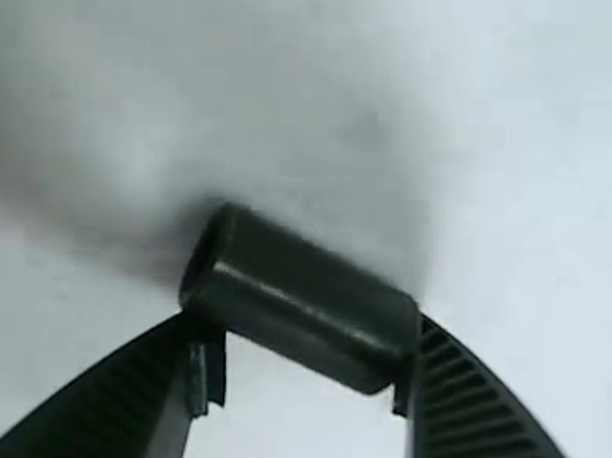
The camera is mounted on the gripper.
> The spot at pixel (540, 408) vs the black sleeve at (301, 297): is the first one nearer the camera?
No
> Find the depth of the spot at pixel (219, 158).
About 10.6 cm.
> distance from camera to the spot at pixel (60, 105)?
About 10.3 cm from the camera.
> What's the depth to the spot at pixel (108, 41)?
About 9.6 cm from the camera.
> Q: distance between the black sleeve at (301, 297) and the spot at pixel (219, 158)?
Best guess: 2.6 cm.
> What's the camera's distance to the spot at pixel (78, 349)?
It's 13.7 cm away.
